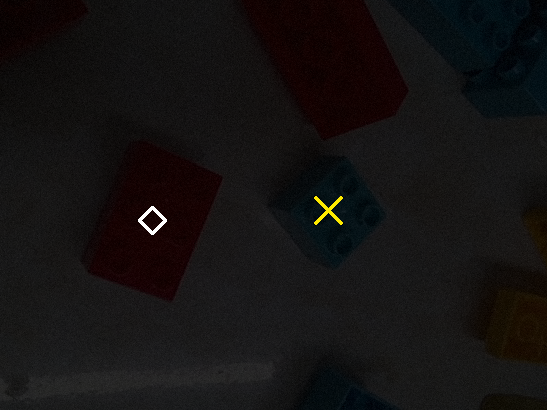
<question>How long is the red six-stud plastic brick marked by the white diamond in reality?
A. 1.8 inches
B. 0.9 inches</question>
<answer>A.</answer>
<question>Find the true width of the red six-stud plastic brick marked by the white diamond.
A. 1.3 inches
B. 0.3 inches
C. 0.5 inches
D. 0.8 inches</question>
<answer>A.</answer>
